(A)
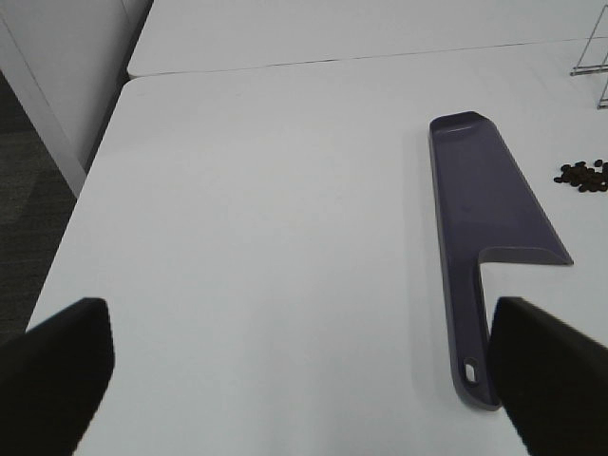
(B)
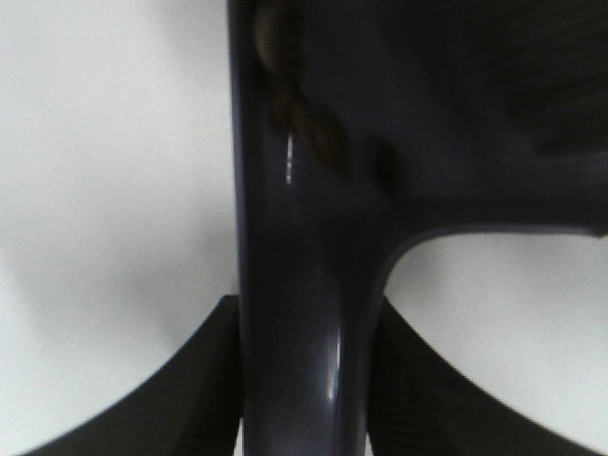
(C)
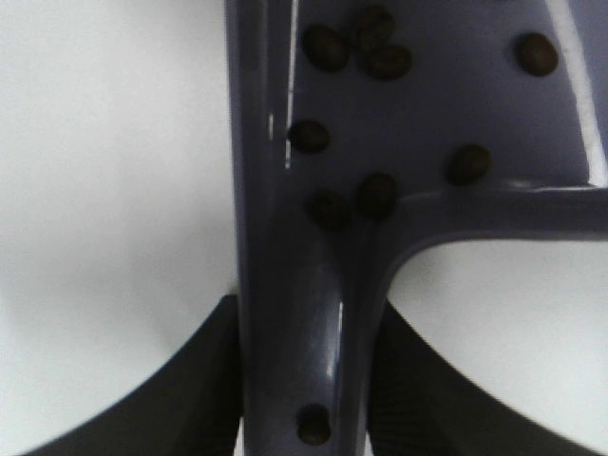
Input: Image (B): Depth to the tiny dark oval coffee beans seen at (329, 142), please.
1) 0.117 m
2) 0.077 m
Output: 1)
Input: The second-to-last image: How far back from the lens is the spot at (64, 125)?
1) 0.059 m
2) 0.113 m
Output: 2)
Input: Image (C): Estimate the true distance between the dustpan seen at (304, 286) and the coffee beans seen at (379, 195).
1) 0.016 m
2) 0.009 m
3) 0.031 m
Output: 3)
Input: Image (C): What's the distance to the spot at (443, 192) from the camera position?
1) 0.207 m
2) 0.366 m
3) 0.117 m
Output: 3)
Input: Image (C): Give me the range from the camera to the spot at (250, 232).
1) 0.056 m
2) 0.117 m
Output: 2)
